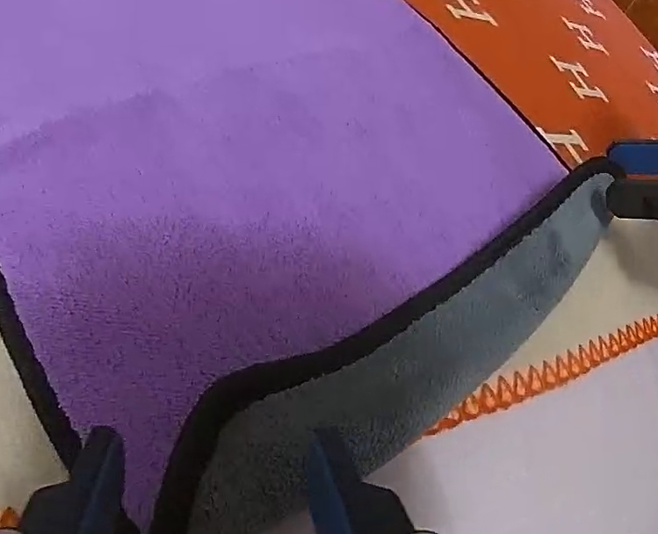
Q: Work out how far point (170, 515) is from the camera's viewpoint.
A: 109mm
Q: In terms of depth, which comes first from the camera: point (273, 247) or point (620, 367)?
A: Point (273, 247)
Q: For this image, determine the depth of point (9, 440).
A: 127mm
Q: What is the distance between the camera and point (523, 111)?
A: 317mm
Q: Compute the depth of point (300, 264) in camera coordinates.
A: 190mm
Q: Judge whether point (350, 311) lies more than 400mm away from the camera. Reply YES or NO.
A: NO
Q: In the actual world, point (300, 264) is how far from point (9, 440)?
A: 112mm
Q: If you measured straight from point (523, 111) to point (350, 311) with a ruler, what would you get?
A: 208mm
